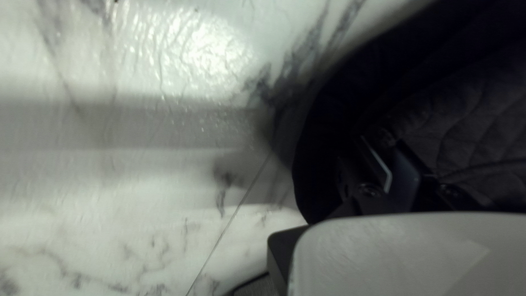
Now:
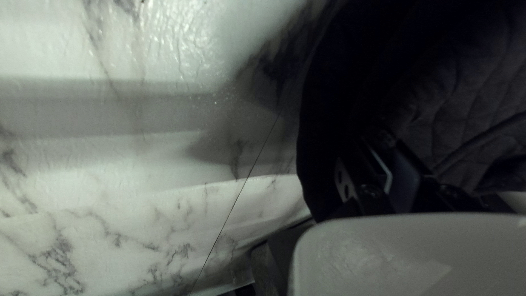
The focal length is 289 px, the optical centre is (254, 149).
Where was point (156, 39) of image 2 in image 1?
[132, 50]
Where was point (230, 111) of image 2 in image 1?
[220, 141]
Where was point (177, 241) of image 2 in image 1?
[150, 281]
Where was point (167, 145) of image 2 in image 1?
[141, 175]
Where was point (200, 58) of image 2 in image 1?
[186, 77]
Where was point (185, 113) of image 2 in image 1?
[165, 139]
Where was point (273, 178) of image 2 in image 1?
[263, 215]
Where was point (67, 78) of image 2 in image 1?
[13, 89]
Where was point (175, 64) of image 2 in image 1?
[155, 82]
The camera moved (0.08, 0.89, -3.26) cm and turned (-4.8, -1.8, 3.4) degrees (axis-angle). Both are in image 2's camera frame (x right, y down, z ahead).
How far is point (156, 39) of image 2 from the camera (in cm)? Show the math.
In image 1: (132, 50)
Lens distortion: small
Corrected for the turn = (132, 50) rotated by (4.8, 1.8, -3.4) degrees = (132, 31)
Disparity in x = 132 - 156 = -24 px
Pixels from centre = 132 - 254 = -122 px
Depth = (focal length * move right - pixels from centre * move ahead) / disparity = (289 * 0.08 - (-122) * (-3.26)) / (-24) = (23.12 - 397.72) / (-24) = -374.6 / (-24) = 15.6 cm
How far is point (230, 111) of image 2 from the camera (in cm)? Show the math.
In image 1: (220, 141)
Lens distortion: small
Corrected for the turn = (220, 141) rotated by (4.8, 1.8, -3.4) degrees = (228, 119)
Disparity in y = 119 - 111 = 8 px, too small to triangulate
Depth ≈ 22.7 cm
